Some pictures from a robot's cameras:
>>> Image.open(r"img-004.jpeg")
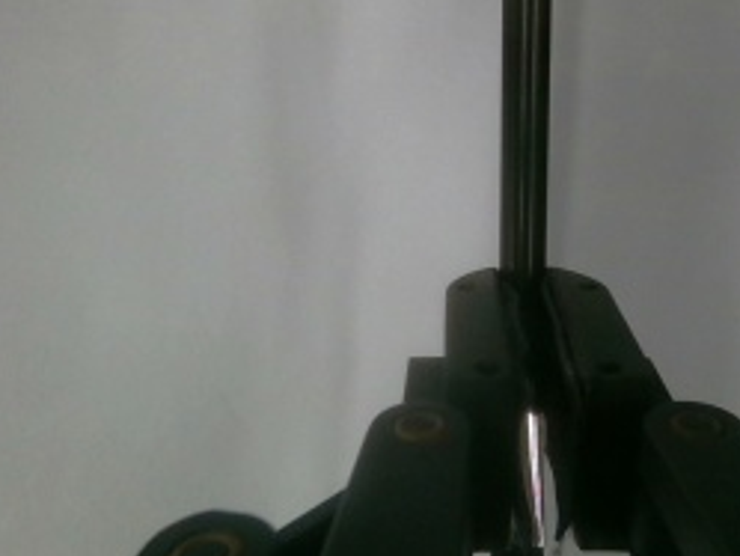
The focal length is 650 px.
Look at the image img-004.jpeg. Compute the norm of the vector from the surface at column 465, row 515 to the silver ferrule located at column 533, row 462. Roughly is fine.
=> 0.03 m
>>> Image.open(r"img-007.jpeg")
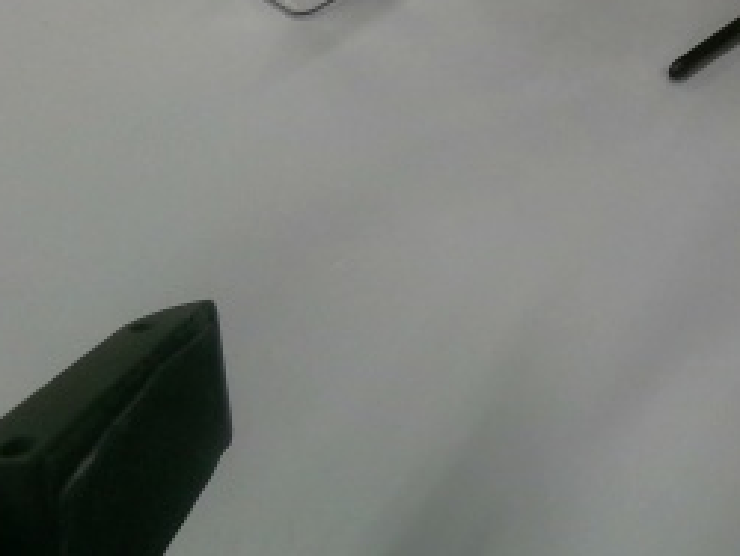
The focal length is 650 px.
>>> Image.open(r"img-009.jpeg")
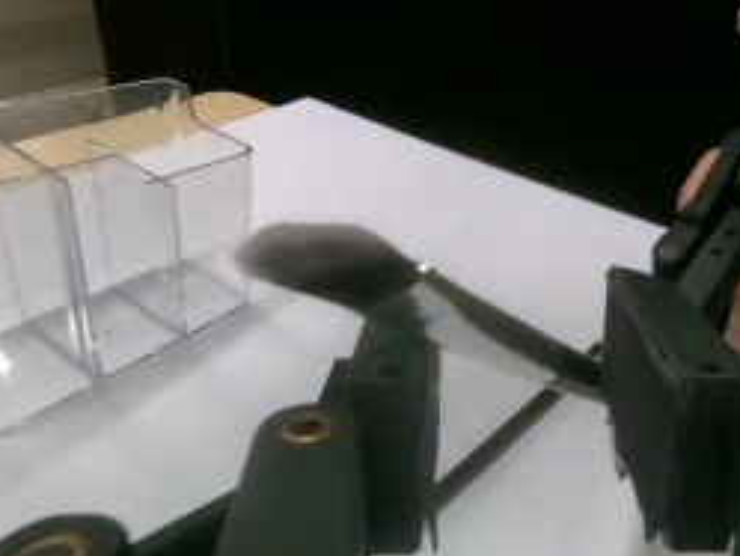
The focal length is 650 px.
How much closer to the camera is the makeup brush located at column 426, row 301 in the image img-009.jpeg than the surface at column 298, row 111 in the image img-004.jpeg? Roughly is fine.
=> 0.09 m
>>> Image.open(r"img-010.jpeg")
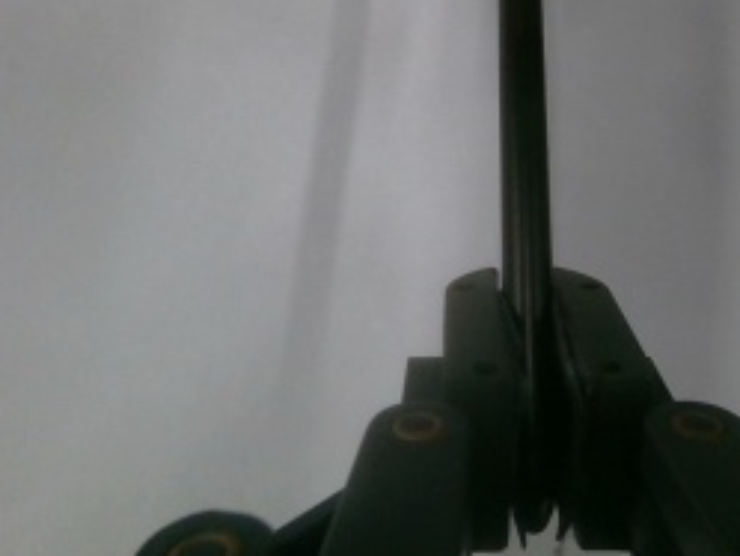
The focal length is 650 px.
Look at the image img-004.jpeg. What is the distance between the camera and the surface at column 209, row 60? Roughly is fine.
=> 0.17 m
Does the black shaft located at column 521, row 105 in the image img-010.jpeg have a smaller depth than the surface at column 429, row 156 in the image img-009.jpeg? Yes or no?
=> yes
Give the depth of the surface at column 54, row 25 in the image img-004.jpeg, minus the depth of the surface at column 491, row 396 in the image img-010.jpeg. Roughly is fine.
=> 0.10 m
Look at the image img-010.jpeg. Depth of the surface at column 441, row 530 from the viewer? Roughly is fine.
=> 0.06 m
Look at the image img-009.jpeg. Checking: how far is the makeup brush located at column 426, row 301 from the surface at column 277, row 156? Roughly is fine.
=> 0.43 m
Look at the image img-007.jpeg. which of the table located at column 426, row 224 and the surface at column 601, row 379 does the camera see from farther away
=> the table located at column 426, row 224
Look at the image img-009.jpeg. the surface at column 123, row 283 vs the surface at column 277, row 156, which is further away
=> the surface at column 277, row 156
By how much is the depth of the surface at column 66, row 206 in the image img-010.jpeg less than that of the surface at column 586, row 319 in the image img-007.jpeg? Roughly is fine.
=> 0.03 m
